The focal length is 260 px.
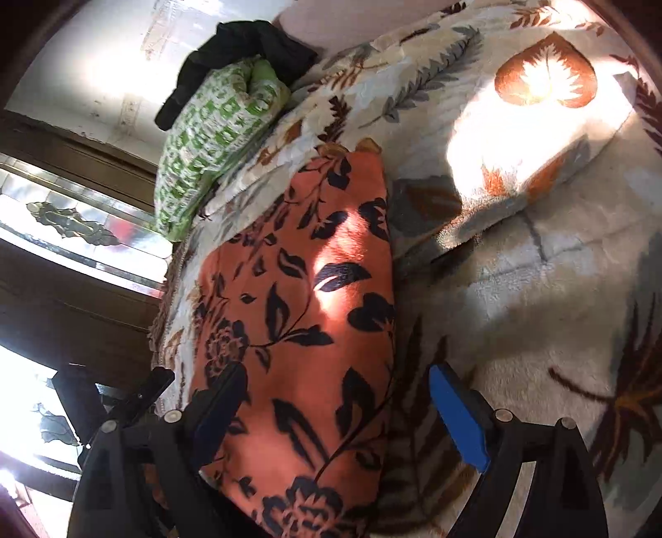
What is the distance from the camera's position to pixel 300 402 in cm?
12.7

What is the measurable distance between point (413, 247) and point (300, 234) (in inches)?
3.03

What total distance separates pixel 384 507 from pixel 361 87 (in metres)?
0.442

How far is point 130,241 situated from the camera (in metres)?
0.832

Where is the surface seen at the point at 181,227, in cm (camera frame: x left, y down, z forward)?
(41.5, -17.2, 57.9)

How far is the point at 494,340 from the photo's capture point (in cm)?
11.2

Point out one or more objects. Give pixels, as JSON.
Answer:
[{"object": "window", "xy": [83, 231]}]

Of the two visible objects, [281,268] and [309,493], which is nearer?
[309,493]

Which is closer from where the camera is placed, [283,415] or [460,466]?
[460,466]

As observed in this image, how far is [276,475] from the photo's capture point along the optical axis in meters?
0.119

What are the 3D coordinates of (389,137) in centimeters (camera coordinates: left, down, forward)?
(-5.3, -15.0, 21.1)

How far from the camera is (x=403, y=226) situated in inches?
6.84

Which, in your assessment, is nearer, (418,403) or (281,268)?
(418,403)

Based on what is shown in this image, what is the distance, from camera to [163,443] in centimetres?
5.2

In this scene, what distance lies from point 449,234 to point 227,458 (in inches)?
8.79

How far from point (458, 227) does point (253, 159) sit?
43.4 cm

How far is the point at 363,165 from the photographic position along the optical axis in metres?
0.165

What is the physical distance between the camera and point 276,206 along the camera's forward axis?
21.2cm
